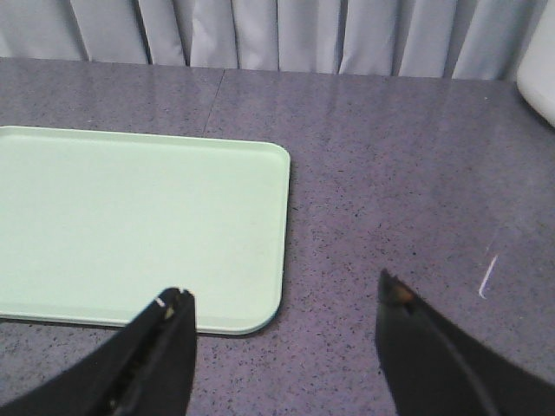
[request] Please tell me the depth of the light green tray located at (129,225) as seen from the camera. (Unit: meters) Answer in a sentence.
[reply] The light green tray located at (129,225) appears at a camera distance of 0.415 m.
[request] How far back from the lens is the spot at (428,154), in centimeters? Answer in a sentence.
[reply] Measured from the camera, the spot at (428,154) is 53.4 cm away.
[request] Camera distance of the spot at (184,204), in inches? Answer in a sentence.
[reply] The range from the camera to the spot at (184,204) is 17.5 in.
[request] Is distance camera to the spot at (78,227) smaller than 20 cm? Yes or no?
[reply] No.
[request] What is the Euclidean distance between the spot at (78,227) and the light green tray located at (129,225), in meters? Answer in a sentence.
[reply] The distance separating the spot at (78,227) and the light green tray located at (129,225) is roughly 0.047 m.
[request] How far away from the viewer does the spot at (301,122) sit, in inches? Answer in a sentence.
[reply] The estimated depth of the spot at (301,122) from the camera is 23.2 in.
